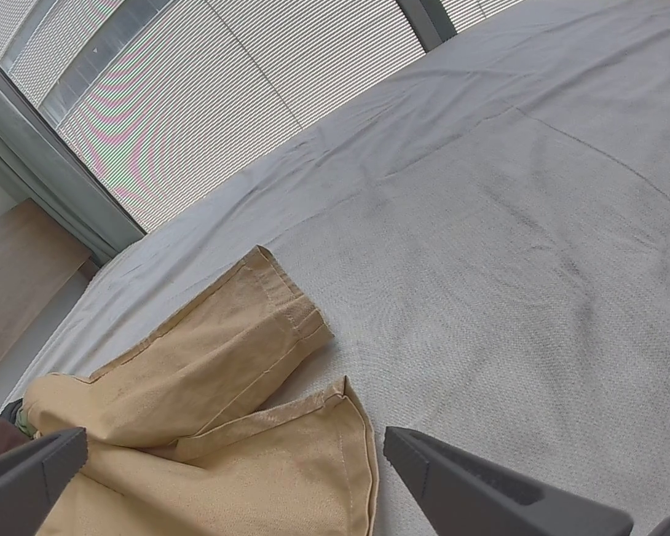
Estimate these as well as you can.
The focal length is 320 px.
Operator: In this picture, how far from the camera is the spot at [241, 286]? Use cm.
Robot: About 36.6 cm
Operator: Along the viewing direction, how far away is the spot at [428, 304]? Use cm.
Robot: About 23.1 cm
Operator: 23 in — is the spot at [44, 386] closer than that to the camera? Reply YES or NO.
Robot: YES
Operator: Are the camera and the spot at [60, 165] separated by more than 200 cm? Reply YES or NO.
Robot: NO
